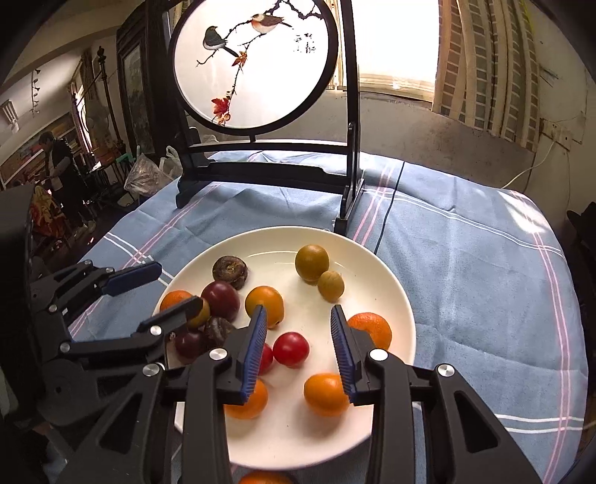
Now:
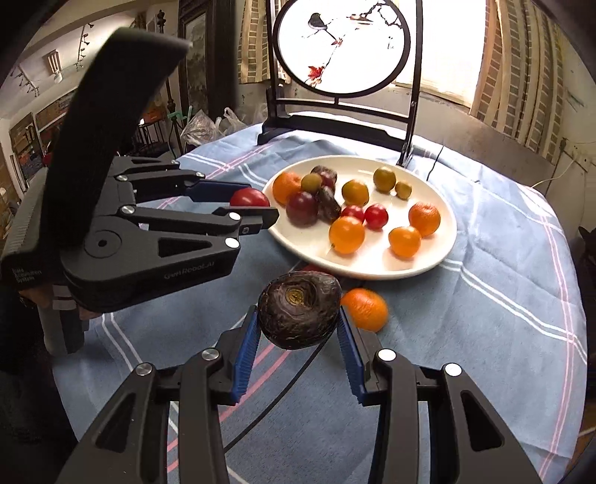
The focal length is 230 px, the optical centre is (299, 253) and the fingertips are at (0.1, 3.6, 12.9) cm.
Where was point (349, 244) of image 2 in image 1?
[245, 413]
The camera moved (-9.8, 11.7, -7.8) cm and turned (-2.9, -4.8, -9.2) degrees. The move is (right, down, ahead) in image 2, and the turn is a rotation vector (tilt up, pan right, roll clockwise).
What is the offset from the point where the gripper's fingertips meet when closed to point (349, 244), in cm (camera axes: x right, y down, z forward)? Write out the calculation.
In image 1: (245, 413)
Lens distortion: too large to triangulate
Estimated depth: about 22.8 cm
Right of the camera: about 5.1 cm
Down from the camera: about -1.0 cm
From the fingertips = (right, down, depth) - fingertips = (5.1, -1.0, 22.8) - (0.1, 3.6, 12.9) = (5.0, -4.6, 9.9) cm
Would the fingertips close on that exact spot? no
